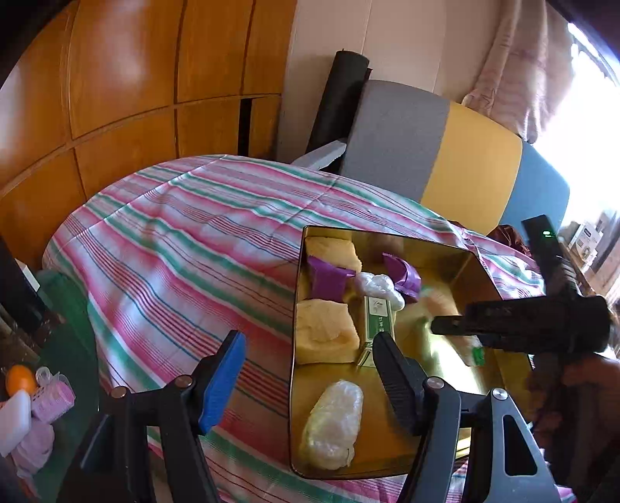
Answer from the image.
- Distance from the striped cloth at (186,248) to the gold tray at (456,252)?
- 40.6 cm
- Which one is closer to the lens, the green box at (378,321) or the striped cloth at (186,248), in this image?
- the green box
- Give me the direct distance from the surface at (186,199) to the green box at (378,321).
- 41.0 cm
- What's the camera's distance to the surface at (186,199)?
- 41.2 cm
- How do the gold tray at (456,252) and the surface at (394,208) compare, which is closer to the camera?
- the gold tray at (456,252)
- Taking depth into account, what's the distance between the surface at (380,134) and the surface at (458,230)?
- 56.7 cm
